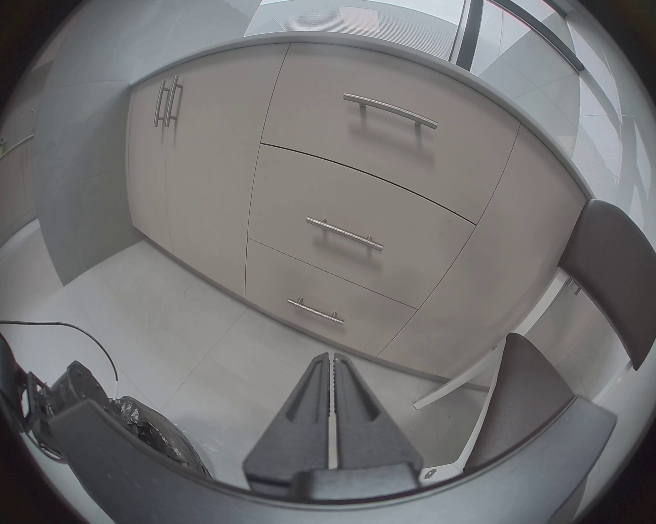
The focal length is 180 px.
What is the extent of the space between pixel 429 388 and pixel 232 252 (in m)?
0.851

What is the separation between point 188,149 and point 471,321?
86.0cm

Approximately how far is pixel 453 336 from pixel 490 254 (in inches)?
9.62

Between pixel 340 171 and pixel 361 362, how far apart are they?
2.011 feet

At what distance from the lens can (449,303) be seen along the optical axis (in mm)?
355

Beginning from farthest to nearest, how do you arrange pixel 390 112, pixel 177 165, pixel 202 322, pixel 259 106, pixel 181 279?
pixel 181 279 → pixel 202 322 → pixel 177 165 → pixel 259 106 → pixel 390 112

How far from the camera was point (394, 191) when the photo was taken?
0.286 metres

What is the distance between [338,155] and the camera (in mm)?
281

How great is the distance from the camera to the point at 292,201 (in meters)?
0.344

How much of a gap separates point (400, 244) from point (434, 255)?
0.074m

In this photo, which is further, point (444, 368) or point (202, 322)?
point (202, 322)

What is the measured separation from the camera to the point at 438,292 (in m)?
0.350

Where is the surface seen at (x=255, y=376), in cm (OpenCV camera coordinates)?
(-21.6, 33.4, 44.0)

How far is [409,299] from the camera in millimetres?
377

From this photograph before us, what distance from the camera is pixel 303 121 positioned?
0.870 feet

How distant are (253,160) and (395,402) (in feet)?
2.645

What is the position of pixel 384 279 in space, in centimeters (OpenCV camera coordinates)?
(12.0, 3.6, 37.2)

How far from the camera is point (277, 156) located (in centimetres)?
30.7

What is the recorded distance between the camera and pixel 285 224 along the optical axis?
1.225 feet

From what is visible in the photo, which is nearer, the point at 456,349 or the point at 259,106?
the point at 259,106

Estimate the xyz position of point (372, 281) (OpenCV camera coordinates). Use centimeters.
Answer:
(9.7, 4.1, 38.2)

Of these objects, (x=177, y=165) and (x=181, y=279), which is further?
(x=181, y=279)

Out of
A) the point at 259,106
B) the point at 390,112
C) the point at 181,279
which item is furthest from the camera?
the point at 181,279
